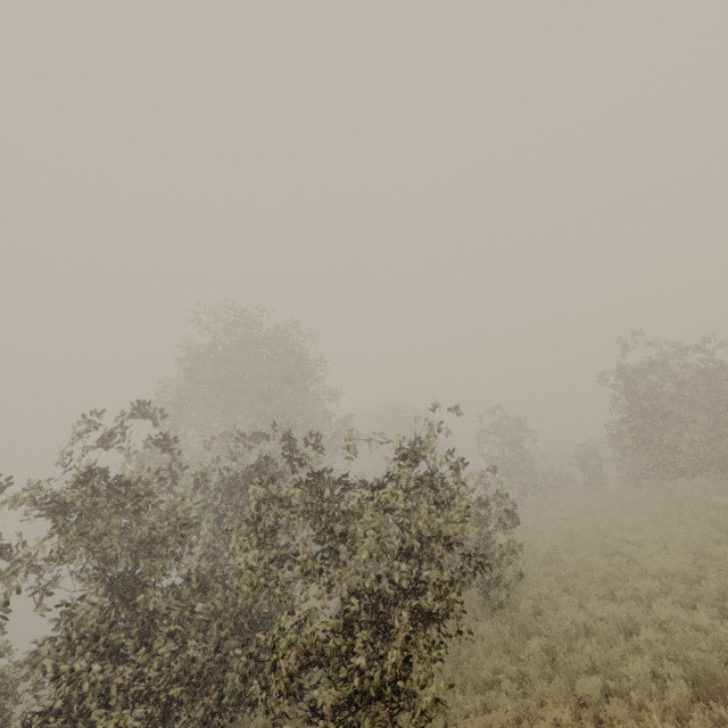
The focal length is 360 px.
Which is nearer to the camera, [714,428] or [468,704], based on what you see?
[468,704]

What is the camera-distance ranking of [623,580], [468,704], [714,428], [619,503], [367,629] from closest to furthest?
1. [367,629]
2. [468,704]
3. [623,580]
4. [714,428]
5. [619,503]

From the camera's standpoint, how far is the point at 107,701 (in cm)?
580

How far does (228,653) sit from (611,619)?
855cm

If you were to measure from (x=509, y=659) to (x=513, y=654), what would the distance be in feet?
0.47

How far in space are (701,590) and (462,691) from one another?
6088 millimetres

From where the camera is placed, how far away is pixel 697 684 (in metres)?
6.13

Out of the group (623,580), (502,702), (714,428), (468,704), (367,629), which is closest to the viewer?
(367,629)

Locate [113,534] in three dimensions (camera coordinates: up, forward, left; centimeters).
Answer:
(-314, 673, 464)

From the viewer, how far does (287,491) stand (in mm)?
6516

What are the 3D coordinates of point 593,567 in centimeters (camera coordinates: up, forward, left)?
(-628, 1125, -708)

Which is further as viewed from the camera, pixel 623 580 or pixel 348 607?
pixel 623 580

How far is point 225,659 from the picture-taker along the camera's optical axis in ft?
26.0

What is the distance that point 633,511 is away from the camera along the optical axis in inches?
627

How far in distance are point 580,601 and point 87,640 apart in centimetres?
1117

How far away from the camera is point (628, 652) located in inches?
284

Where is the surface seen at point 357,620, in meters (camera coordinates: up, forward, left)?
(-4.19, 5.95, 0.10)

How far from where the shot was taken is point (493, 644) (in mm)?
8719

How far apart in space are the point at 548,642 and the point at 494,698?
6.83 ft

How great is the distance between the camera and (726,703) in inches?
213

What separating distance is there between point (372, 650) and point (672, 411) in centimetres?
1618

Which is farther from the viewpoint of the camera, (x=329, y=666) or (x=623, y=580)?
(x=623, y=580)

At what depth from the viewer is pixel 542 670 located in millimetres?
7590
